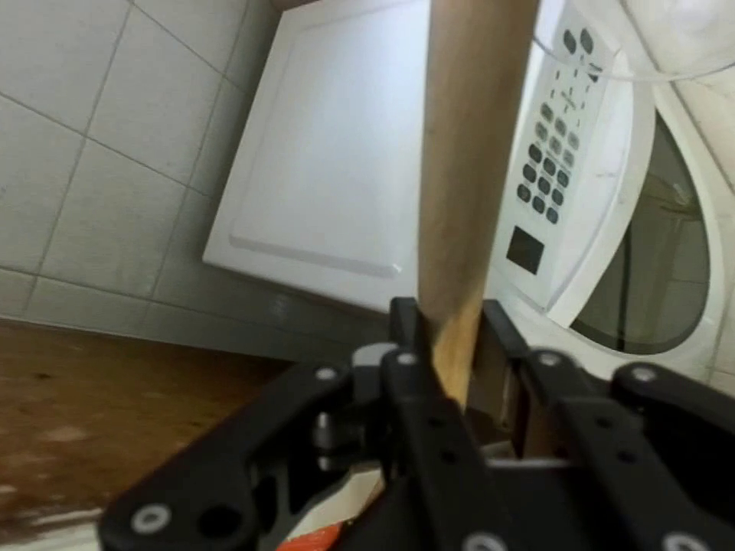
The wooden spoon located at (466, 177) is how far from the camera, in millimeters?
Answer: In this image, the depth of the wooden spoon located at (466, 177) is roughly 129 millimeters.
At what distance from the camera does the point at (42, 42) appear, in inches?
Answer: The point at (42, 42) is at a depth of 14.5 inches.
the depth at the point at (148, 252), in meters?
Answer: From where the picture was taken, the point at (148, 252) is about 0.479 meters away.
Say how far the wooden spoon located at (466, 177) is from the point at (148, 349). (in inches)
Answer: The wooden spoon located at (466, 177) and the point at (148, 349) sit about 14.9 inches from each other.
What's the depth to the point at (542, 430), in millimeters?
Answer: From where the picture was taken, the point at (542, 430) is about 114 millimeters away.
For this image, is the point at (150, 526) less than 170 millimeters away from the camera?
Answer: yes
